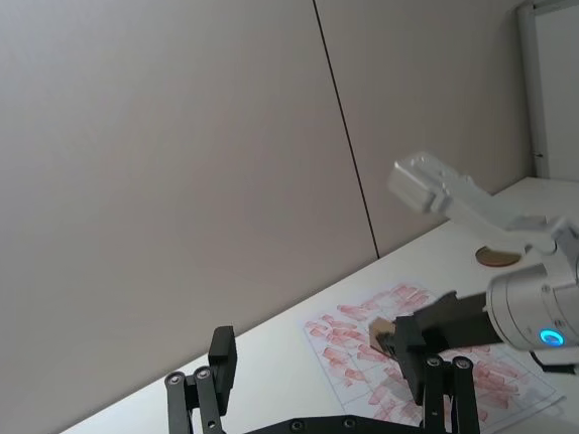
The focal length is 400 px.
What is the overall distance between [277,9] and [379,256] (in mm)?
453

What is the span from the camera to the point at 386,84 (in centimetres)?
67.4

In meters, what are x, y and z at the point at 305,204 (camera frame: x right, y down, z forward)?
(0.026, -0.020, 0.654)

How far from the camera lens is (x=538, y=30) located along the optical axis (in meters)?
0.724

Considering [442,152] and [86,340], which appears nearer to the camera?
[86,340]

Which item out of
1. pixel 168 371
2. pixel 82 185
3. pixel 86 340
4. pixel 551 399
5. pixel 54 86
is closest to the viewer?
pixel 551 399

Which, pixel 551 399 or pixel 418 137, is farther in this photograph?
pixel 418 137

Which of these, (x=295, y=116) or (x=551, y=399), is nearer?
(x=551, y=399)

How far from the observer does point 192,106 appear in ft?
1.806

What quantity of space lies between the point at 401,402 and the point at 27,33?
597 mm

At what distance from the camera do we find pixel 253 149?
60.0 centimetres

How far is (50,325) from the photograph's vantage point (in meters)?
0.531

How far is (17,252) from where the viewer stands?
49.8 centimetres

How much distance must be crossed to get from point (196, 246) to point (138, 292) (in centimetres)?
10.2

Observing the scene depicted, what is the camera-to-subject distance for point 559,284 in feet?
0.794

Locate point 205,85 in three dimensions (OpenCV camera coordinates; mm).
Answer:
(-118, -186, 552)

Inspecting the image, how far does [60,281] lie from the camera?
525 millimetres

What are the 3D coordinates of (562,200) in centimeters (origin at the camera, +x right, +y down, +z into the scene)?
(51.0, -3.0, 72.8)

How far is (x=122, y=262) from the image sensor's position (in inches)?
21.78

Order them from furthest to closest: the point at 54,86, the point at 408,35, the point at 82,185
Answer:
the point at 408,35
the point at 82,185
the point at 54,86

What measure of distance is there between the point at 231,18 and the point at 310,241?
0.362 metres

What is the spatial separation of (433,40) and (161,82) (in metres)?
0.481

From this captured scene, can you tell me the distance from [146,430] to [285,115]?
1.545 ft
